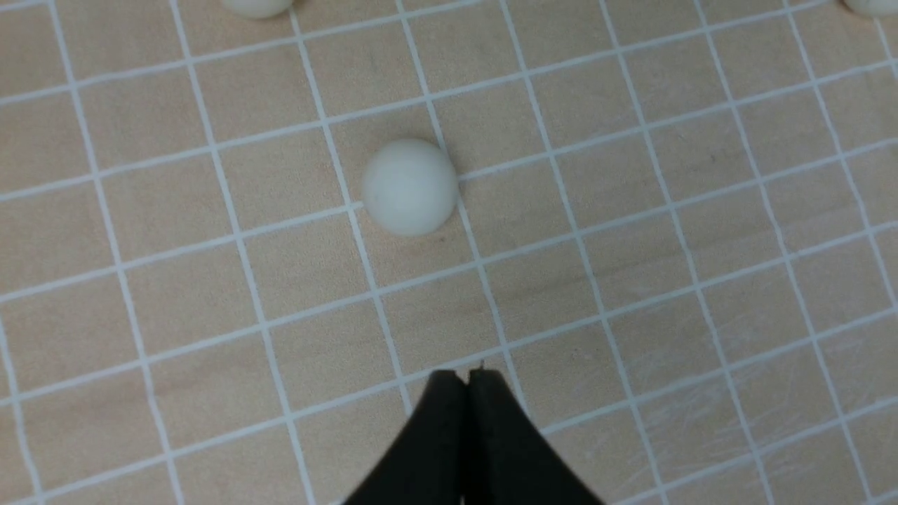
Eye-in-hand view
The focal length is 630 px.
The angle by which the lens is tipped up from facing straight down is 12 deg.
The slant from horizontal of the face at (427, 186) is 11 deg.
